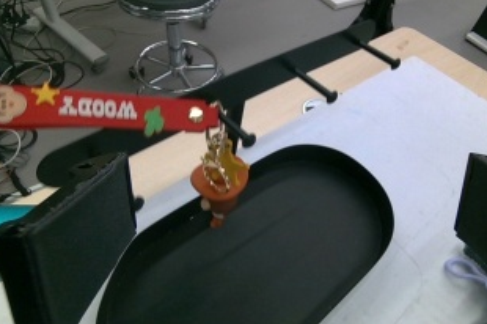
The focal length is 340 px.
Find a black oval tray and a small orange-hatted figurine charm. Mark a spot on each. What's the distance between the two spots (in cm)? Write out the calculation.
Black oval tray: pixel (250, 277), depth ~ 31.9 cm
Small orange-hatted figurine charm: pixel (220, 176), depth ~ 22.3 cm
Gap across the image ~ 10.4 cm
Depth gap = 31.9 - 22.3 = 9.6 cm
Total distance = sqrt(gap across the image**2 + depth gap**2) = sqrt(10.4**2 + 9.6**2) = 14.2 cm
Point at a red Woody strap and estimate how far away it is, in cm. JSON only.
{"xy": [151, 117], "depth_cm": 16.9}
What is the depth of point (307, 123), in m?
0.459
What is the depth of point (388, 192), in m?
0.400
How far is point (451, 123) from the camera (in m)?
0.491
